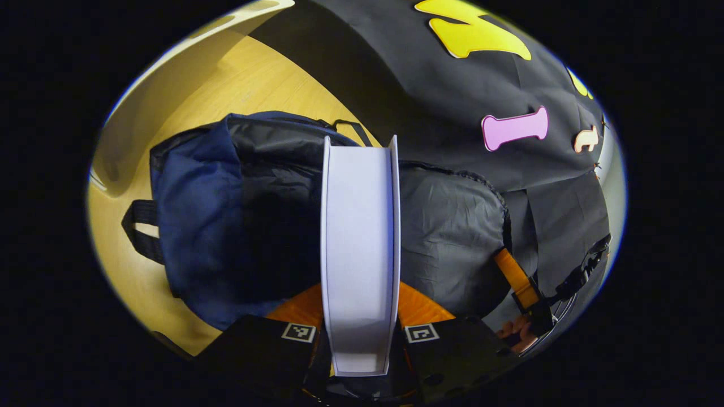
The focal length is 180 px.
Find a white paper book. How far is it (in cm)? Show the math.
Position in the image: (360, 254)
Edge pixels: (320, 265), (400, 265)
Span in the image = 400 - 320 = 80 px
Actual span: about 4.2 cm
Distance from the camera = focal length * actual span / span in the image = 180 * 4.2 / 80 = 9.4 cm
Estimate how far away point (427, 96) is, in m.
0.351
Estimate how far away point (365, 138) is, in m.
0.489
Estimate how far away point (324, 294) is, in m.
0.086
